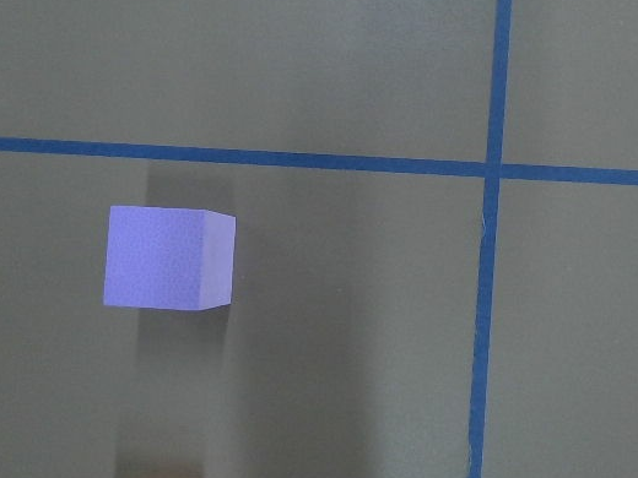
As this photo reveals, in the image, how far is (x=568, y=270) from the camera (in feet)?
1.215

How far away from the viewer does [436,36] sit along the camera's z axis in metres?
0.385

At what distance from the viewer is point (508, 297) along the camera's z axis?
37.5 centimetres

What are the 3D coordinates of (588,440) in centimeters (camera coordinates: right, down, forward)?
(17.7, 13.3, 36.7)

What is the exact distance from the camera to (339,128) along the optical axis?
0.393m

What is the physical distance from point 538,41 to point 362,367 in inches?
9.95

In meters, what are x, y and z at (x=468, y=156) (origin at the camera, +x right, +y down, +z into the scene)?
(0.102, -0.057, 0.381)

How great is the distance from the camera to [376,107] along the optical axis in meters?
0.390

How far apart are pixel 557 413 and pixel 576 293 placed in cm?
8.0

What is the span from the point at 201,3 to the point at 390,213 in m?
0.205

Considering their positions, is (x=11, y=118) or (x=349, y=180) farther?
(x=11, y=118)

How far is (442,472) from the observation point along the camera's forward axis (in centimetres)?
37.9

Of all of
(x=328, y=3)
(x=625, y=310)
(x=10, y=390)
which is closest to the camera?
(x=625, y=310)

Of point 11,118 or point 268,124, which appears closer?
point 268,124

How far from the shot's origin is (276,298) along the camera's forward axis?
0.397m

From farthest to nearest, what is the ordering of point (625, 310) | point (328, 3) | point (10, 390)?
point (10, 390)
point (328, 3)
point (625, 310)

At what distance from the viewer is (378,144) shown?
15.33 inches

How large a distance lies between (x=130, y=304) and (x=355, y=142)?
18.0cm

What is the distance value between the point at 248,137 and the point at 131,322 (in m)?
0.156

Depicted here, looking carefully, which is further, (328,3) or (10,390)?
(10,390)

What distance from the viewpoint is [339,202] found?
0.392 m

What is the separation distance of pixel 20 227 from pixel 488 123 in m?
0.344

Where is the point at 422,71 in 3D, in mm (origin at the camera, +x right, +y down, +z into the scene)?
(72, -116, 386)
